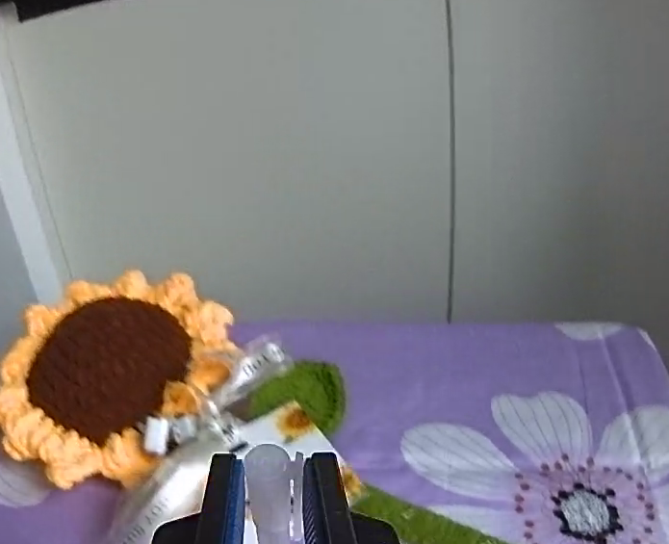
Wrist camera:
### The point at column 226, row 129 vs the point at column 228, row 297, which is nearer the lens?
point at column 226, row 129

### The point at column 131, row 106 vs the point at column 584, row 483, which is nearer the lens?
point at column 584, row 483

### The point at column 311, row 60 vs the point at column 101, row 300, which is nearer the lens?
point at column 101, row 300

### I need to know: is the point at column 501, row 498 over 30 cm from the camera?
yes

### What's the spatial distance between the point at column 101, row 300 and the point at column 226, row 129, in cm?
29.8

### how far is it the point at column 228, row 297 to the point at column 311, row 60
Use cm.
33.0

